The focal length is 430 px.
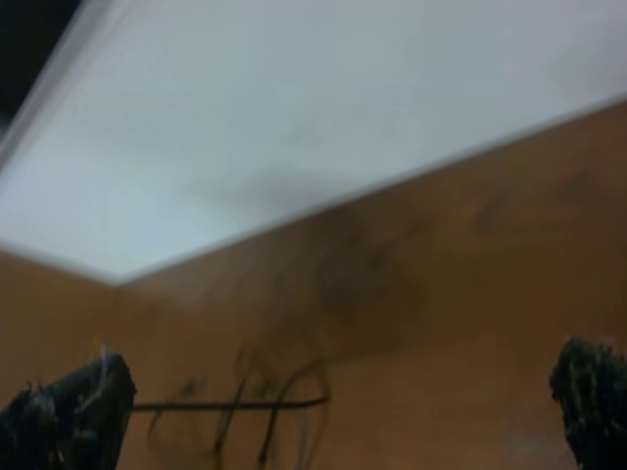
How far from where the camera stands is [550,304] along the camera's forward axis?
1.199 feet

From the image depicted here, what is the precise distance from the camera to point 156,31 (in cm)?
40.3

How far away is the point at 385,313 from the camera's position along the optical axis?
493mm

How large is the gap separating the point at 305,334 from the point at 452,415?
0.236m

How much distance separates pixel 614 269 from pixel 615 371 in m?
0.330

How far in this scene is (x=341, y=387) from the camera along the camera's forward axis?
498 mm

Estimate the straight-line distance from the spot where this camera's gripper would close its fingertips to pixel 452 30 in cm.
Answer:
35.2

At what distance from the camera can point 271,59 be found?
1.348 ft

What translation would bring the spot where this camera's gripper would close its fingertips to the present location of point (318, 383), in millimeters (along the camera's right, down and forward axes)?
(2, 149, 430)

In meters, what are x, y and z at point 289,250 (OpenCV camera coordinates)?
(-0.037, 0.024, 0.676)

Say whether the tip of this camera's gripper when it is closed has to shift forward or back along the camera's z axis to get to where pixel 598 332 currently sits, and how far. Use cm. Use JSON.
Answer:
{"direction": "forward", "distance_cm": 23.6}

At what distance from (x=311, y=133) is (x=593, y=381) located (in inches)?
17.81

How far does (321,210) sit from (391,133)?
206mm

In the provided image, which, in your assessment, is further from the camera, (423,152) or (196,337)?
(196,337)

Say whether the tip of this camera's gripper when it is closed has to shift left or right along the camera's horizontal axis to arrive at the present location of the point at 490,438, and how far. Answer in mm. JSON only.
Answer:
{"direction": "right", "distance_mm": 150}

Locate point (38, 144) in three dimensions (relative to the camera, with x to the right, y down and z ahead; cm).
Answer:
(-38.7, -12.8, 61.0)

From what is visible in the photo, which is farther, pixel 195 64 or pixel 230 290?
pixel 230 290

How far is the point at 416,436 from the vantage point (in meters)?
0.409

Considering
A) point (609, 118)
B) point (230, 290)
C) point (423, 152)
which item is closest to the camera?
point (609, 118)

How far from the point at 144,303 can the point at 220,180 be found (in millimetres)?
515

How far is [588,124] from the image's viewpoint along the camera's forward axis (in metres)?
0.404

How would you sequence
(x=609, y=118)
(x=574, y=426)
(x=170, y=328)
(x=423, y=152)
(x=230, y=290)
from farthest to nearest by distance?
1. (x=170, y=328)
2. (x=230, y=290)
3. (x=423, y=152)
4. (x=609, y=118)
5. (x=574, y=426)

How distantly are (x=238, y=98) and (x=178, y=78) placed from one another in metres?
0.064

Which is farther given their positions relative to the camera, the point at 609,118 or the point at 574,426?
the point at 609,118

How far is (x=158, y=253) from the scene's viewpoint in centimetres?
93.3

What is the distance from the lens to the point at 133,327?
3.255 feet

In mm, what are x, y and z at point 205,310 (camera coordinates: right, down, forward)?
(-198, 139, 794)
